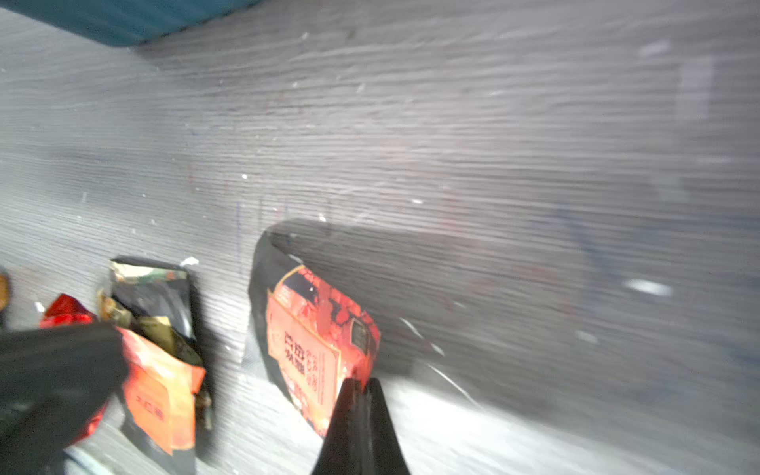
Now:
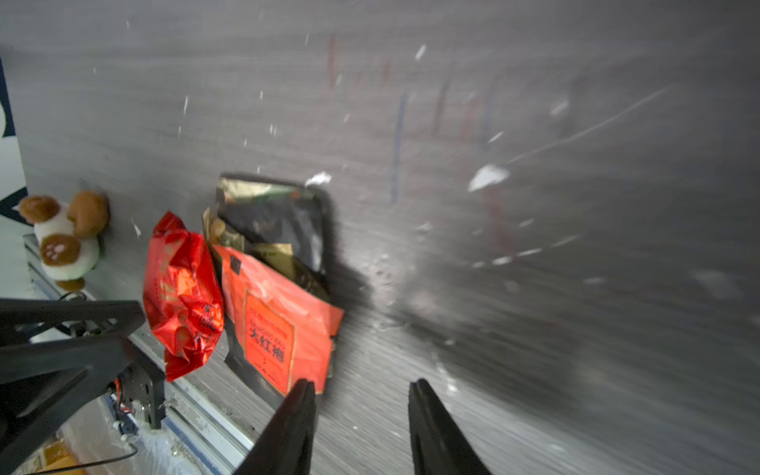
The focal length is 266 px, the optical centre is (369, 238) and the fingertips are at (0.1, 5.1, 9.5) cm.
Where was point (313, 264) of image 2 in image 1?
[185, 331]
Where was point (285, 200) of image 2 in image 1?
[162, 280]
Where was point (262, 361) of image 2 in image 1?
[148, 423]
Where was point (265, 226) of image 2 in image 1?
[147, 302]
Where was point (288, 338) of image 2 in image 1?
[165, 399]
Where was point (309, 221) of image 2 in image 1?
[179, 297]
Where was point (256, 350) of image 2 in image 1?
[142, 413]
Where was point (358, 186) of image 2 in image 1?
[216, 267]
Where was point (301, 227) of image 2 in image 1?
[173, 302]
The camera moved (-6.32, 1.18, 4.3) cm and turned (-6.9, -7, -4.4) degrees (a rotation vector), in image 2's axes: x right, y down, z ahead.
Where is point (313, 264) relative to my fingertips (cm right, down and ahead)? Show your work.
Match in image 1: (185, 331)
Lens distortion: small
With the camera's turn undone = (185, 331) rotated by (6.9, 7, 4.4) degrees = (229, 280)
Parallax in x = 229 - 313 = -84 px
Pixels from centre = 229 - 369 = -140 px
Depth = (focal length * move right - pixels from centre * move ahead) / parallax = (266 * (-6.32) - (-140) * 4.3) / (-84) = (-1681.12 - (-602)) / (-84) = -1079.12 / (-84) = 12.8 cm
Right of the camera = (x - centre x) * depth / focal length = (313 - 369) * 12.8 / 266 = -2.7 cm
Down from the camera = (y - centre y) * depth / focal length = (264 - 238) * 12.8 / 266 = 1.3 cm
Offset = (right, down, depth) - fingertips = (-2.7, 1.3, 12.8) - (0.1, 5.1, 9.5) = (-2.8, -3.8, 3.3) cm
Would closing now pinch that exact spot? no
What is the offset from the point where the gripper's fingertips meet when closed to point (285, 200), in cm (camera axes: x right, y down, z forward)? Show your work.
Match in image 1: (162, 280)
Lens distortion: small
With the camera's turn undone = (162, 280) rotated by (6.9, 7, 4.4) degrees = (210, 232)
Parallax in x = 210 - 285 = -75 px
Pixels from centre = 210 - 369 = -159 px
Depth = (focal length * move right - pixels from centre * move ahead) / parallax = (266 * (-6.32) - (-159) * 4.3) / (-75) = (-1681.12 - (-683.7)) / (-75) = -997.42 / (-75) = 13.3 cm
Right of the camera = (x - centre x) * depth / focal length = (285 - 369) * 13.3 / 266 = -4.2 cm
Down from the camera = (y - centre y) * depth / focal length = (200 - 238) * 13.3 / 266 = -1.9 cm
Offset = (right, down, depth) - fingertips = (-4.2, -1.9, 13.3) - (0.1, 5.1, 9.5) = (-4.3, -7.0, 3.8) cm
Would closing now pinch that exact spot? no
